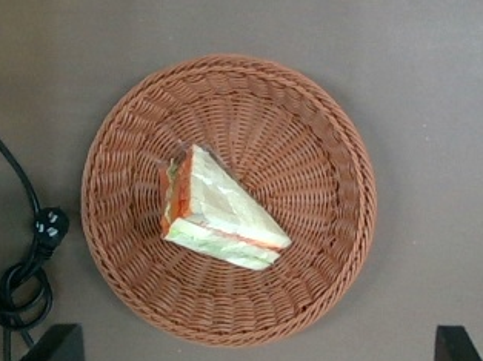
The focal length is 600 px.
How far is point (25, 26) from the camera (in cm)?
62.8
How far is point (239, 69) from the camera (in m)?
0.576
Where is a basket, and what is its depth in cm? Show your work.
Position in the image: (262, 115)
Opposite edges: (83, 180), (374, 222)
Apparent size = √((374 - 83)² + (222 - 180)²) = 294 px
Actual size ≈ 29.0 cm
Distance from the camera = focal length · actual size / apparent size = 600 · 29.0 / 294 = 59.2 cm
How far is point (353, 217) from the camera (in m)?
0.604
